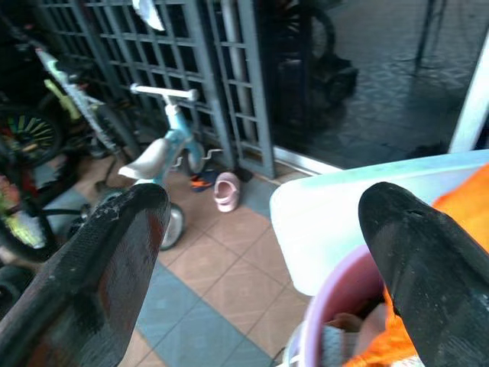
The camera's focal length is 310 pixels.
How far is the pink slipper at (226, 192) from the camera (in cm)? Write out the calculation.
Real size ≈ 16.5 cm
Opposite edges: (226, 172), (226, 212)
Size in pixels = 212 − 172 = 40 px
Distance from the camera = focal length × real size / size in pixels = 310 × 16.5 / 40 = 127.9 cm
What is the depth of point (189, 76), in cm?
120.5
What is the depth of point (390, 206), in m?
0.09
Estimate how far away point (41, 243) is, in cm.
117.1
